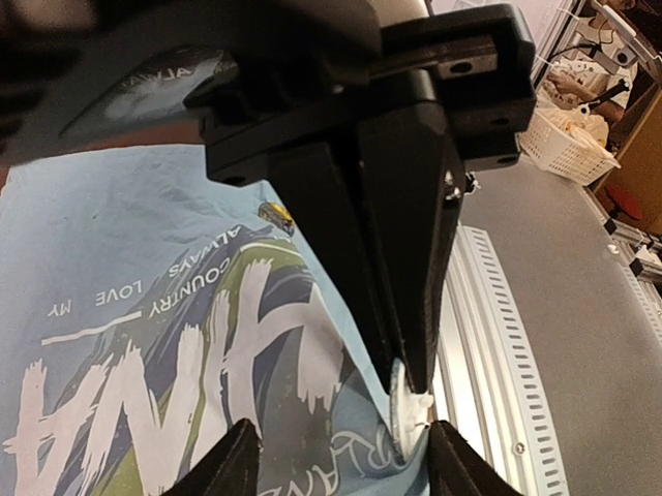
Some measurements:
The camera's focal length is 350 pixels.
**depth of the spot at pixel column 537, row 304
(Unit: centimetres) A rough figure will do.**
36 centimetres.

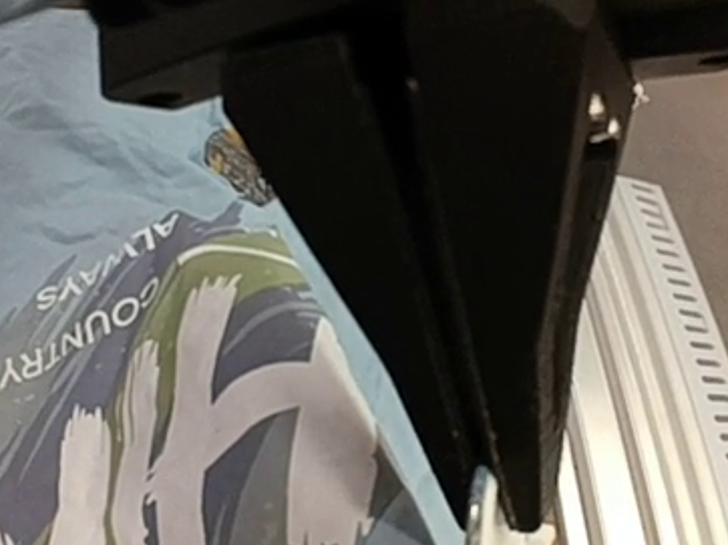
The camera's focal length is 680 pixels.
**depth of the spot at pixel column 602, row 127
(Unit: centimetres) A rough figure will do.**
9 centimetres.

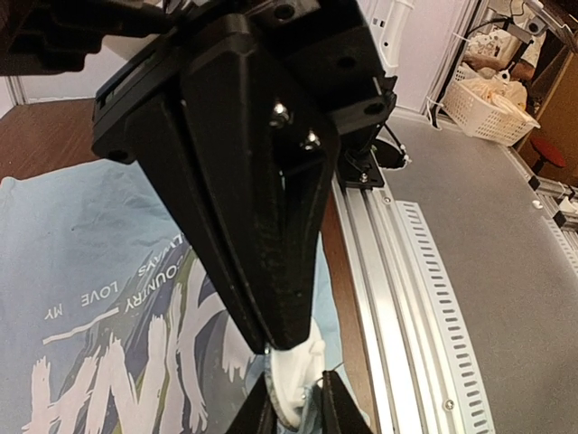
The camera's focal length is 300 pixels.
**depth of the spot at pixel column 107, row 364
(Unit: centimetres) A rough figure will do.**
21 centimetres.

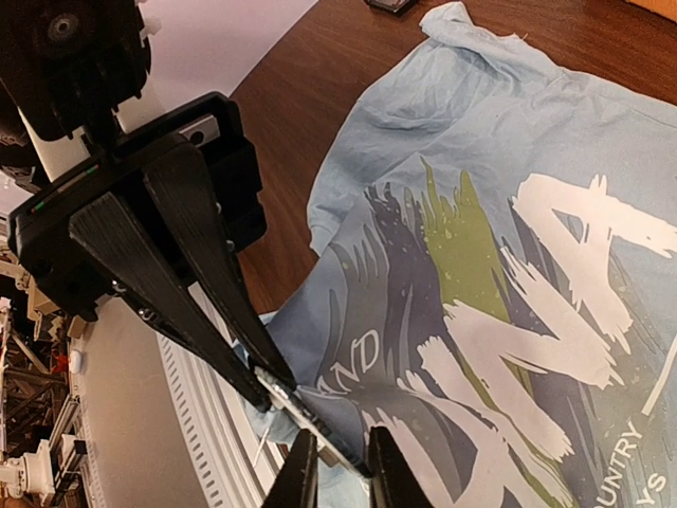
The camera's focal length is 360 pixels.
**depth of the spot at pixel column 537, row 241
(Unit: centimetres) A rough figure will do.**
21 centimetres.

